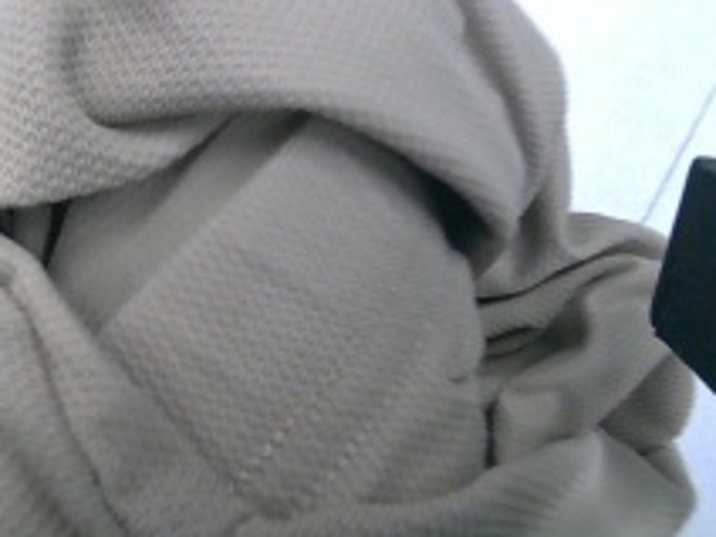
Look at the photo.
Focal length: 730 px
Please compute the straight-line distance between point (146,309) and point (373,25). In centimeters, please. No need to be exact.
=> 4 cm
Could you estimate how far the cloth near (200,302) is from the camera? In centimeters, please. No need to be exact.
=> 6 cm
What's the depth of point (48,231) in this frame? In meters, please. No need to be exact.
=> 0.06 m
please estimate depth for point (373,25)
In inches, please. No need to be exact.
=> 3 in
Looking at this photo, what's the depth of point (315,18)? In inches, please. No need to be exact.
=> 3 in
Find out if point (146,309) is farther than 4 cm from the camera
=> yes
